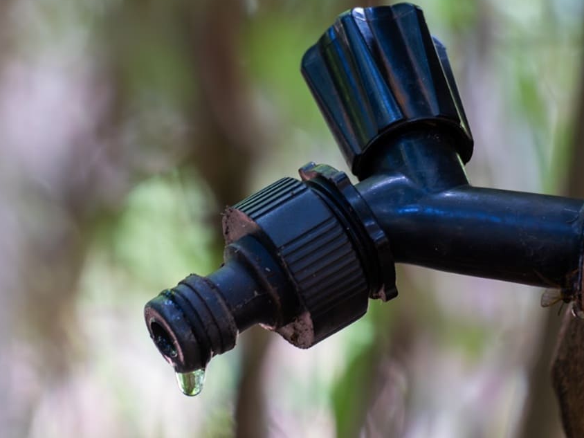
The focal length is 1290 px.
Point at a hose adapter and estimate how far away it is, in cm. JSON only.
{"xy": [279, 271], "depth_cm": 26.6}
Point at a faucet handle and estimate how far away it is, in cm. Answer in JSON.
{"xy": [384, 81], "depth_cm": 29.0}
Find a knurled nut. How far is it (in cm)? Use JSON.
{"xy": [306, 255], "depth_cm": 26.5}
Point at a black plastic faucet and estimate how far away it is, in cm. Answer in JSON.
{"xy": [376, 215], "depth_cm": 27.7}
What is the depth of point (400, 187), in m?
0.281
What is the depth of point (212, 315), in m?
0.258
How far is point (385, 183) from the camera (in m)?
0.283
